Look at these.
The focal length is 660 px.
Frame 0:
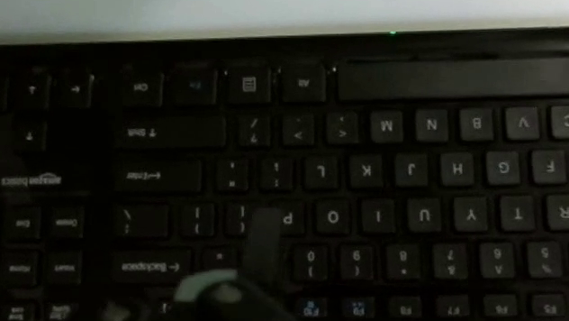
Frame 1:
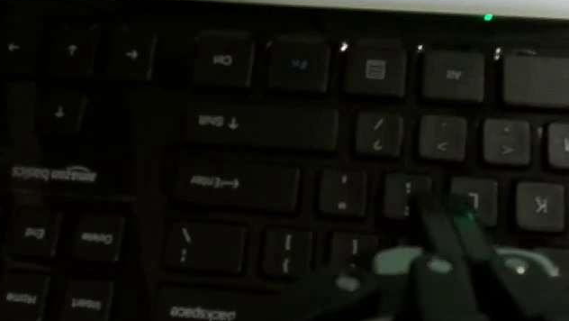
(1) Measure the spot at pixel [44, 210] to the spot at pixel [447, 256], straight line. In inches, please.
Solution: About 4.9 inches, straight-line.
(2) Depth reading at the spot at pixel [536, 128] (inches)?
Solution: The depth is 7.7 inches.
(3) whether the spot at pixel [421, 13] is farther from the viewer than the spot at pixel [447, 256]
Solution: Yes
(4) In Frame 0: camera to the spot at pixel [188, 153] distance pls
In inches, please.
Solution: That's 11.3 inches.
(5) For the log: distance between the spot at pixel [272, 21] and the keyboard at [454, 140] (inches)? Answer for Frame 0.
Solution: About 3.9 inches, straight-line.
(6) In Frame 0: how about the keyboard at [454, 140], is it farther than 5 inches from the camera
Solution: Yes
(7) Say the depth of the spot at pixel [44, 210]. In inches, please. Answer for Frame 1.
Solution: Roughly 7.9 inches.
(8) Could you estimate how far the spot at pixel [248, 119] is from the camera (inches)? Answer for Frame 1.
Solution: Depth: 7.9 inches.
